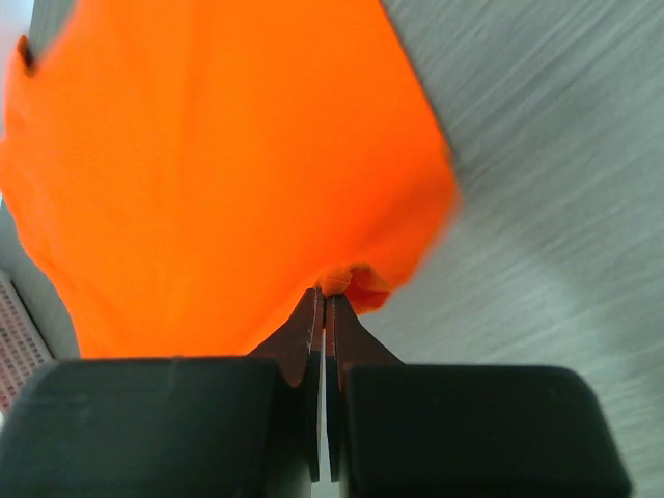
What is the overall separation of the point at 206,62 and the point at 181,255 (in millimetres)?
172

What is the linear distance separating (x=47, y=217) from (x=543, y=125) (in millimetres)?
524

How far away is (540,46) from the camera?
0.189 metres

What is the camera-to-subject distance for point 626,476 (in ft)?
0.103

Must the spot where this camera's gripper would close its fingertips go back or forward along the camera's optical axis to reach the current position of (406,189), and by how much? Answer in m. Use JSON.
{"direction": "forward", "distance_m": 0.097}

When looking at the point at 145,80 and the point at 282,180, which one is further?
the point at 145,80

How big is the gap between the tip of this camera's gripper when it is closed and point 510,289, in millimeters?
132

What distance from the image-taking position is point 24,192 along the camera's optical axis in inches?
19.62

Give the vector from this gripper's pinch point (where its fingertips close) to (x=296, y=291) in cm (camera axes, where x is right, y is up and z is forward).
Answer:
(-2.6, -1.5, 16.7)

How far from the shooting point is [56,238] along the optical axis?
0.479 metres

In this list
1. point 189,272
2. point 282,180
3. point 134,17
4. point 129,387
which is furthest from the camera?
point 189,272

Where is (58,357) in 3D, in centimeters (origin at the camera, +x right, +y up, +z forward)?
(-46.9, -18.6, 68.6)

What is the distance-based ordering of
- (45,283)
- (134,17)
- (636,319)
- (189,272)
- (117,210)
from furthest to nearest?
(45,283) > (117,210) > (189,272) > (134,17) > (636,319)

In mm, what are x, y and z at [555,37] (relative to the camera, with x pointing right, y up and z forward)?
(102, 97, 185)

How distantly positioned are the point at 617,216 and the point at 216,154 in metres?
0.263

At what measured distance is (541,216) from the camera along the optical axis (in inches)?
8.30

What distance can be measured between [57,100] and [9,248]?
1.264ft

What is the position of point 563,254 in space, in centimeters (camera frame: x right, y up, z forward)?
(12.0, -0.3, 21.0)

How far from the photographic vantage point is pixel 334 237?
0.926 feet

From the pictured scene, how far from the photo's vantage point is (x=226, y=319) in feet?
1.212

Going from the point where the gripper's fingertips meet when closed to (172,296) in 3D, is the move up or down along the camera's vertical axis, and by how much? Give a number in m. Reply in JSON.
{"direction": "down", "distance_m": 0.029}

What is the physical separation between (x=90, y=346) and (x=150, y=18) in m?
0.413

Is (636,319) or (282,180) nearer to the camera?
(636,319)

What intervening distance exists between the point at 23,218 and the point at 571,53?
2.016ft

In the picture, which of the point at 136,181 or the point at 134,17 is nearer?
the point at 134,17

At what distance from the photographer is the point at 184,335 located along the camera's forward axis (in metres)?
0.412

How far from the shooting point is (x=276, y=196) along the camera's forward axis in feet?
0.972
